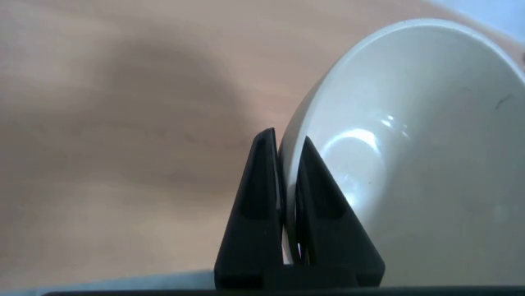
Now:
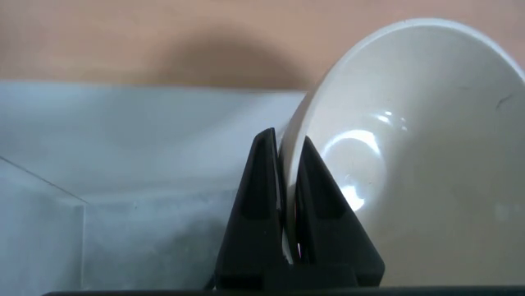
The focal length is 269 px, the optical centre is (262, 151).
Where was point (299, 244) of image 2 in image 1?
on the gripper
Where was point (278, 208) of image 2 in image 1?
on the gripper
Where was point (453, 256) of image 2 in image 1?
out of view
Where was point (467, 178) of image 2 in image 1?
out of view
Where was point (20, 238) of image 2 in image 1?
out of view
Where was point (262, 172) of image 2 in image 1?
on the gripper
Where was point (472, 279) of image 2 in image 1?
out of view
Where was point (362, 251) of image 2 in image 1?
on the gripper
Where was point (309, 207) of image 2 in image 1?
on the gripper
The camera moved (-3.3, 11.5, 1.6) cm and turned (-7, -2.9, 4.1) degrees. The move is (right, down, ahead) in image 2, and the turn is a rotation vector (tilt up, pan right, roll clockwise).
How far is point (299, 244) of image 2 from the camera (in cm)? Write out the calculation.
Match in image 1: it moves with the camera, so can't triangulate
Depth by eye ~ 8.2 cm
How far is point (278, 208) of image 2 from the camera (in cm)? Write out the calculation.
Match in image 1: it moves with the camera, so can't triangulate
Depth by eye ~ 7.8 cm
